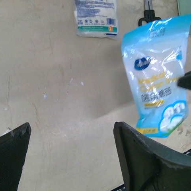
how far sideways is the light-blue cotton swab bag located at [156, 79] from the tool tip
Tell me briefly. Estimate: 10.1 centimetres right.
Determine if the end effector, advanced 6 centimetres along its pointing direction, would still be short of the light-blue cotton swab bag located at [156, 79]. (yes/no) yes
What's the left-right separation from the fingertips to the white printed packet located at [96, 17]? Tell me briefly. From here, 2.9 centimetres right.
Approach-axis distance from fingertips to the white printed packet located at [96, 17], please. Tell me briefly. Close to 22.5 centimetres.
